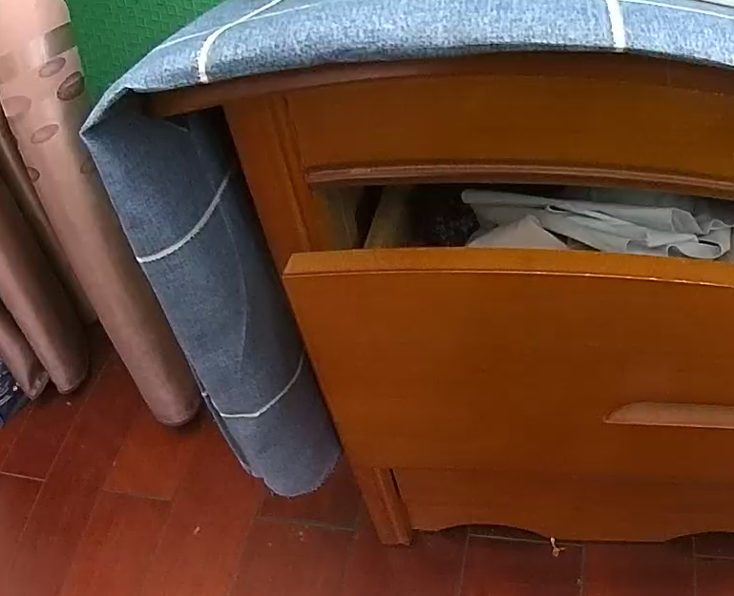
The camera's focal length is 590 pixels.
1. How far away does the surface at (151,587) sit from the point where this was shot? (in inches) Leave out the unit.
22.9
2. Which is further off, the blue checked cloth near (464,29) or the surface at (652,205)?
surface at (652,205)
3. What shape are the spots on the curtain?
The spots on the curtain are oval.
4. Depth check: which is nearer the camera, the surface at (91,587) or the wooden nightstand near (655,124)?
wooden nightstand near (655,124)
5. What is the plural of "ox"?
Oxen
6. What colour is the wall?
The wall is green.
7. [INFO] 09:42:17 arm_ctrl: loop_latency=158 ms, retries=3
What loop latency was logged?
The logged loop latency was 158 ms.
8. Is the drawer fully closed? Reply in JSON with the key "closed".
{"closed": false}
